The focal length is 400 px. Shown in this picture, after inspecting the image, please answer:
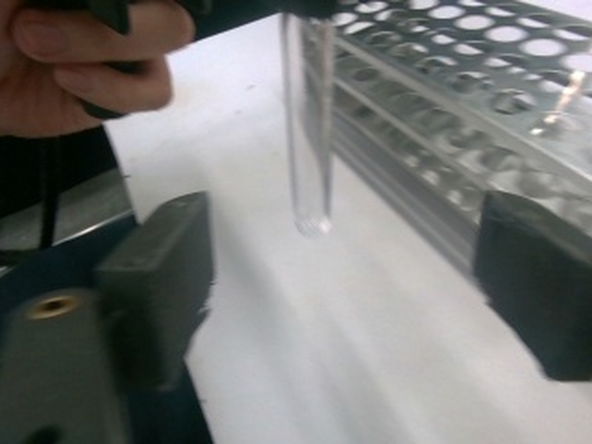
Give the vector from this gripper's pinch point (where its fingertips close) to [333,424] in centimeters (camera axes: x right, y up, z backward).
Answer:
(0.1, -7.6, -5.1)

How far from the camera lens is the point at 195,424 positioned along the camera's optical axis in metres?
0.175

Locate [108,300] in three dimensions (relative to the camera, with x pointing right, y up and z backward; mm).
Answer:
(-33, -14, -73)

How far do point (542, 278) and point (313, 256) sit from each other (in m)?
0.154

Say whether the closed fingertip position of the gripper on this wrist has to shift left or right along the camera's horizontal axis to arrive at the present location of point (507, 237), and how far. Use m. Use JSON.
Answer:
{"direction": "right", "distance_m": 0.032}

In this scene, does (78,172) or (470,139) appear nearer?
(470,139)

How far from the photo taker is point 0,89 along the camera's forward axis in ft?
0.579

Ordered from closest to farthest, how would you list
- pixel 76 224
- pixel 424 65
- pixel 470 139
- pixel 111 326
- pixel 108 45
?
pixel 111 326 → pixel 108 45 → pixel 470 139 → pixel 424 65 → pixel 76 224

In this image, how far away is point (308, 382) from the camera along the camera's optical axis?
6.98 inches

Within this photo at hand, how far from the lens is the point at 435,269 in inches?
8.02

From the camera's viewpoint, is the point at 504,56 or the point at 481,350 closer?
the point at 481,350

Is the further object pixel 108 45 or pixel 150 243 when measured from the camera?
pixel 108 45

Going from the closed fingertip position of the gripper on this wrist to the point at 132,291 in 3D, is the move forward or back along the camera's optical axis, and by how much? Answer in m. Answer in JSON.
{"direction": "back", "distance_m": 0.040}

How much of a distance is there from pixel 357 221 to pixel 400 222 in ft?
0.081

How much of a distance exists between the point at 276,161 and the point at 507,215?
0.711ft

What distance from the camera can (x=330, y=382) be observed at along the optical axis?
0.575ft

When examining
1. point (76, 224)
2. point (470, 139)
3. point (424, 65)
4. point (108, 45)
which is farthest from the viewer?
point (76, 224)

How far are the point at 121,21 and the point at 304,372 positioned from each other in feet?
0.509

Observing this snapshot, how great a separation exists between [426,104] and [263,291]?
129 mm

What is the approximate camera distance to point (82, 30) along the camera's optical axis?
0.153 m

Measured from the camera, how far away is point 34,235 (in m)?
1.290

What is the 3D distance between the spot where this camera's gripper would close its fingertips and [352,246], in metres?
0.114

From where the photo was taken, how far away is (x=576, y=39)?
0.623ft

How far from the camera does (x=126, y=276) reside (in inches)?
2.80

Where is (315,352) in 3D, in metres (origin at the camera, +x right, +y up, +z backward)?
(0.009, -0.061, -0.187)

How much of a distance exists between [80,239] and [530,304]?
345 millimetres

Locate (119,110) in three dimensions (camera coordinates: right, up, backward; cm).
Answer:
(-7.8, 5.0, -18.3)
